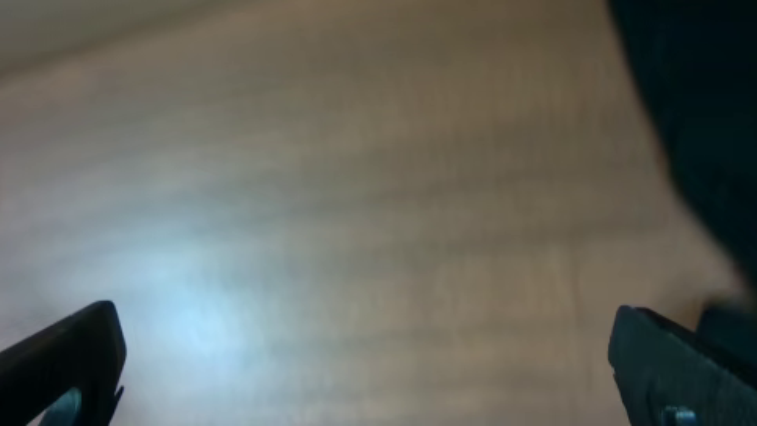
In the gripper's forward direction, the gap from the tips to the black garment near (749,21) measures 29.3 cm.
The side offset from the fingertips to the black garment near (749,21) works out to 26.4 cm right.
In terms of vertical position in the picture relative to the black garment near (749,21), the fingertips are further down.
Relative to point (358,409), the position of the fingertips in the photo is higher.
